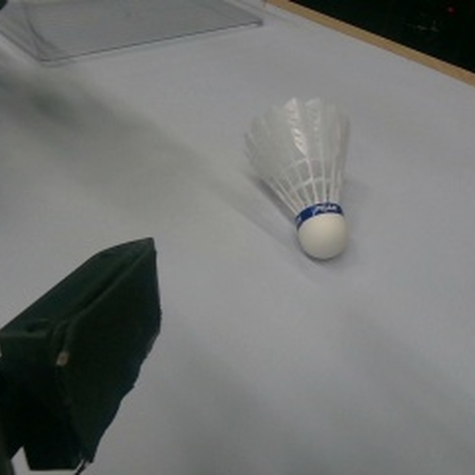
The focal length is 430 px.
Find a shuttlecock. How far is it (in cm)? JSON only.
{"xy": [305, 169], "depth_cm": 22.6}
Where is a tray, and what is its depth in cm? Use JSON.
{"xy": [127, 20], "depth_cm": 44.4}
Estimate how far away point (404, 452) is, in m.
0.16
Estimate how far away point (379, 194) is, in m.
0.28
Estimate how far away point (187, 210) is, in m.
0.24
